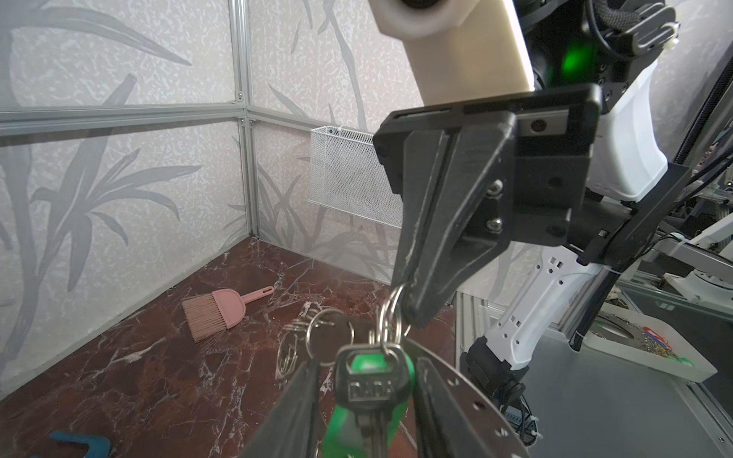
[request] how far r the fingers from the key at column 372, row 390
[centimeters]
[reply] Approx. 1.5 cm.
